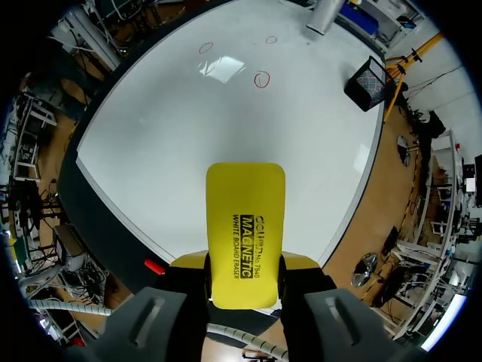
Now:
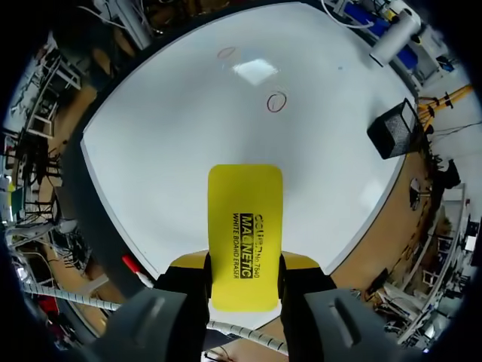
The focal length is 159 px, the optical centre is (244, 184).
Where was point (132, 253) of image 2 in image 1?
[155, 255]
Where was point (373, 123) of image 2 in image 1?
[347, 83]
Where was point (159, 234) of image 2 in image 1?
[181, 223]
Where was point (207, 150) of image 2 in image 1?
[212, 130]
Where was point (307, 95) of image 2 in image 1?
[286, 70]
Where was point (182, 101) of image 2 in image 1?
[177, 95]
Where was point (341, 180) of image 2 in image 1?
[334, 134]
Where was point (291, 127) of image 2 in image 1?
[280, 98]
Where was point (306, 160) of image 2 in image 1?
[300, 122]
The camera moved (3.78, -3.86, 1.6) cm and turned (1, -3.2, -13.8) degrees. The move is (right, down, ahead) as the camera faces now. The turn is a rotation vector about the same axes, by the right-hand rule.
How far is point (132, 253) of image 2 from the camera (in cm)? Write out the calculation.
Match in image 1: (155, 255)
Lens distortion: too large to triangulate
Estimated depth ≈ 21.5 cm
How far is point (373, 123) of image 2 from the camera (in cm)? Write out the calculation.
Match in image 1: (347, 83)
Lens distortion: too large to triangulate
Estimated depth ≈ 22.5 cm
